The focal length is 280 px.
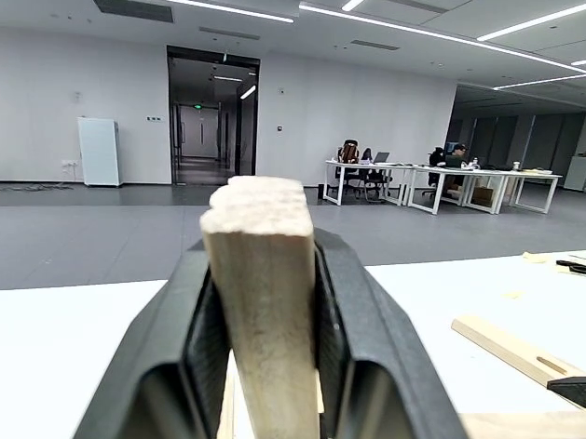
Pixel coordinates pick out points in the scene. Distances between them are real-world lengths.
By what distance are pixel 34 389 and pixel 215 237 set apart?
1.034ft

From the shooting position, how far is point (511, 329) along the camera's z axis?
39.8 centimetres

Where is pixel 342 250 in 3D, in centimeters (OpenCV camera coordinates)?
(1.2, 0.8, 6.9)

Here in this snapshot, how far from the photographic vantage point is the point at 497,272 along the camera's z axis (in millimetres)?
595

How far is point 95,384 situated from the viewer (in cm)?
25.1

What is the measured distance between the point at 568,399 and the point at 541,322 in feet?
0.58

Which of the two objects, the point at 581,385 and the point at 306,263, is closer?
the point at 306,263

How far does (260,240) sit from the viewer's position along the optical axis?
0.06 metres

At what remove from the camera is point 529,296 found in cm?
50.7

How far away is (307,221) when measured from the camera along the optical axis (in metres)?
0.07

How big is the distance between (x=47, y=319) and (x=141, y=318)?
1.286ft

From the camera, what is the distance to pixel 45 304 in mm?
356

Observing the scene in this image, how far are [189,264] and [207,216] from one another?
0.01 metres

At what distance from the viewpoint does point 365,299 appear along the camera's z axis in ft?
0.19

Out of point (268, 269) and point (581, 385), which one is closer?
point (268, 269)

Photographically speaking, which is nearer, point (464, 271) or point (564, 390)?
point (564, 390)

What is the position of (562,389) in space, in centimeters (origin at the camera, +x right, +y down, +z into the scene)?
(28.0, 17.7, 28.5)

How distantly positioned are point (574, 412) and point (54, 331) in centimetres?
55.2

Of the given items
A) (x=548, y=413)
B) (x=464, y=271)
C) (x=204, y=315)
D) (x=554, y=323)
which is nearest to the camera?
(x=204, y=315)

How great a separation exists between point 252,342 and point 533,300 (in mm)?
607

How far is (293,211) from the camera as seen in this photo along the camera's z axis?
6.8cm

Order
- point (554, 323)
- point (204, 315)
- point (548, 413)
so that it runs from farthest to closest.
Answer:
point (554, 323)
point (548, 413)
point (204, 315)

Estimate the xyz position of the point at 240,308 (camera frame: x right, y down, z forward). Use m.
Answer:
(-0.013, 0.021, 0.067)
